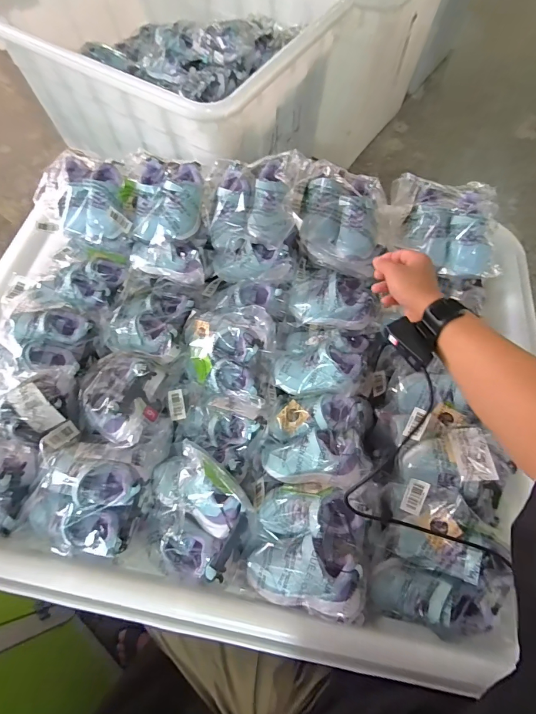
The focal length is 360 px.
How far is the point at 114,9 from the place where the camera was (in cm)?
135.0

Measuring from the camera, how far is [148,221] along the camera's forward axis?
0.69 m

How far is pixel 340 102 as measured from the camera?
140.1 cm

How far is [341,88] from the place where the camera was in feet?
4.47

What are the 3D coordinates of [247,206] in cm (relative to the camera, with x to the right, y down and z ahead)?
(-3.9, -28.0, 67.0)

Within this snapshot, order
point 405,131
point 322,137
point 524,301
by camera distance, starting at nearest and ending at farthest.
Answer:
1. point 524,301
2. point 322,137
3. point 405,131

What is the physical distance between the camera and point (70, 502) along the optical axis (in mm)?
491

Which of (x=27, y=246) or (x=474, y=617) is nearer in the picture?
(x=474, y=617)

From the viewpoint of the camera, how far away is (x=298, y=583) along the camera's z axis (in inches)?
18.14

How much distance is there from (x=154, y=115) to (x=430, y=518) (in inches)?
46.61

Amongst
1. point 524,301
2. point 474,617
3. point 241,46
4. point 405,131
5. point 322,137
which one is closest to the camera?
point 474,617

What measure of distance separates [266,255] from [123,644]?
1.03m

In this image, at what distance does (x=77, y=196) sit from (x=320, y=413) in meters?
0.61

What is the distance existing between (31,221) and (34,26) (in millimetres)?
1047

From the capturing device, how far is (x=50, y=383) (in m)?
0.58

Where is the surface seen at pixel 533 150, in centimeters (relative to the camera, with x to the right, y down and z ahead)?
(111.2, -86.6, 150.4)

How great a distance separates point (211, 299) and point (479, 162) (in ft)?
5.38

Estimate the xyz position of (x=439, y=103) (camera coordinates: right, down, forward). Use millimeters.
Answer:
(824, -1215, 1724)

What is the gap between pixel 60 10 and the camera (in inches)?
48.92

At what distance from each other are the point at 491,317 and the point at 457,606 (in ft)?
1.56

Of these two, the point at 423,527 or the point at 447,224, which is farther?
the point at 447,224

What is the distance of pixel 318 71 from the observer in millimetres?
1149

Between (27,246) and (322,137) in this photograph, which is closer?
(27,246)
